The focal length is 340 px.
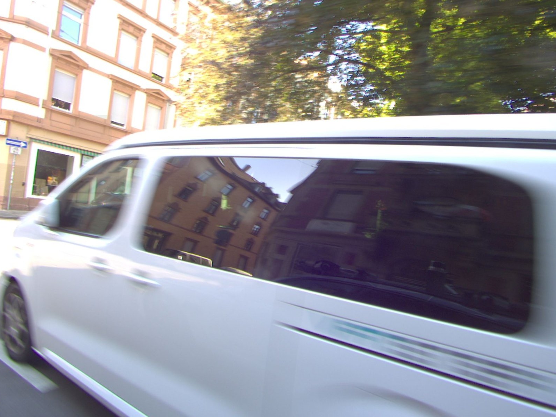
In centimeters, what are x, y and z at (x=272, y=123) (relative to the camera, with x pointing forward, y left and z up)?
(162, 3, 38)

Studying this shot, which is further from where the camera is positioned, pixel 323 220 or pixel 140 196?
pixel 140 196

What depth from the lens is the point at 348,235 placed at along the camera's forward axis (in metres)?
1.30

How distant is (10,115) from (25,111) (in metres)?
0.72

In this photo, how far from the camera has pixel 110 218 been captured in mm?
2423

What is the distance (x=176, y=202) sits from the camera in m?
2.07

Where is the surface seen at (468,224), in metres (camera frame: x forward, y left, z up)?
(1.10, -0.62, -0.05)

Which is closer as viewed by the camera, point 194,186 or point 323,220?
point 323,220

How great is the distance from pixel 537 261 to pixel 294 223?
90cm

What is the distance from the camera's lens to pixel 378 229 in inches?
50.5

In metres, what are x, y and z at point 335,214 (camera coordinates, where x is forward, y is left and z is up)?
(1.35, -0.23, -0.02)

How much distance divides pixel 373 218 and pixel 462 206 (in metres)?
0.30

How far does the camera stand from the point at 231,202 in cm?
167

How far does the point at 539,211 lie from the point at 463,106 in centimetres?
38

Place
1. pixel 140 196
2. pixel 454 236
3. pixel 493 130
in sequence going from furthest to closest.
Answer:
pixel 140 196
pixel 493 130
pixel 454 236

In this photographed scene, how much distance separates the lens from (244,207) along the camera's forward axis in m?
1.60

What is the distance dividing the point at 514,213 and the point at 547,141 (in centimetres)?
23

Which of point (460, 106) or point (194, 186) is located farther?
point (194, 186)

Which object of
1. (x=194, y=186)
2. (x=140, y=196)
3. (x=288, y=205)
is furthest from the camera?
(x=140, y=196)

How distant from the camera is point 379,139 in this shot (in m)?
1.17

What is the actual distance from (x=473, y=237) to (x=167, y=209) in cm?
154

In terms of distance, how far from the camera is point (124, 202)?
6.77 ft

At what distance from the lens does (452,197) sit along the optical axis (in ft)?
3.76
